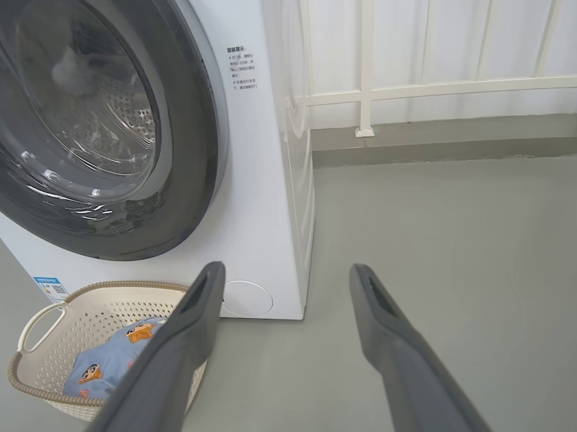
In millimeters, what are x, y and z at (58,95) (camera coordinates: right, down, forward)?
(-340, -179, 453)

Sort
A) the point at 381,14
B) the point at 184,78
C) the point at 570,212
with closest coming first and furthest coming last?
the point at 184,78 → the point at 570,212 → the point at 381,14

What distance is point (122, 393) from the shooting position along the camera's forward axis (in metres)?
0.058

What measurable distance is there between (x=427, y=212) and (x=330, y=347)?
1.575 feet

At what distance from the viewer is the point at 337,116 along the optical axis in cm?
120.6

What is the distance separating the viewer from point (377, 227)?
2.732ft

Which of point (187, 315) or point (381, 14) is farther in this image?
point (381, 14)

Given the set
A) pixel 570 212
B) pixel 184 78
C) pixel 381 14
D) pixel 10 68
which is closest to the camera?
pixel 184 78

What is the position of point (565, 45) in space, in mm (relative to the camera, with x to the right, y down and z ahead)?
(844, -521, 970)

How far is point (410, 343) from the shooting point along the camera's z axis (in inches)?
2.94

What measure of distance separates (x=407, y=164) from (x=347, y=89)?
338 millimetres

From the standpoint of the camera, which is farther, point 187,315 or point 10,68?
point 10,68

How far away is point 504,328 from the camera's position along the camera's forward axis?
557 millimetres

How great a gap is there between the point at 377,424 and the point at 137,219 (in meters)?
0.461

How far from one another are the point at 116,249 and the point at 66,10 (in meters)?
0.331

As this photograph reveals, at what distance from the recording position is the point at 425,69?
106.2cm

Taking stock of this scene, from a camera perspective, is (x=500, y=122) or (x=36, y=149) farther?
(x=500, y=122)

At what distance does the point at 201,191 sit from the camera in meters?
0.401

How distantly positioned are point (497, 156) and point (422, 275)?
626mm

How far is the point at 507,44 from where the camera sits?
39.15 inches

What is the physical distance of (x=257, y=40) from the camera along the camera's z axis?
337 millimetres

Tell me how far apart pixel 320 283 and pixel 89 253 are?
0.448m

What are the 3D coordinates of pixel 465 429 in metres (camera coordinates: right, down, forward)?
(0.032, 0.039, 0.057)
